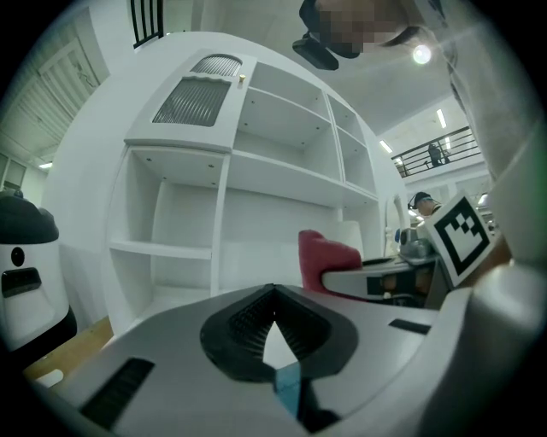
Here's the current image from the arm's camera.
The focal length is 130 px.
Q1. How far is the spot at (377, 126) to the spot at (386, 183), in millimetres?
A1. ~3895 mm

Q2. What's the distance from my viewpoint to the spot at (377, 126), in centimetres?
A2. ~290.8 cm

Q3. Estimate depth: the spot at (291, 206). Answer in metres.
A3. ~0.634 m

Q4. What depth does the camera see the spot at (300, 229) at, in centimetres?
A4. ~64.1 cm

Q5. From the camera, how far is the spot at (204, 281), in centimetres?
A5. ~45.5 cm

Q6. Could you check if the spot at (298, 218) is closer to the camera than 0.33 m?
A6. No

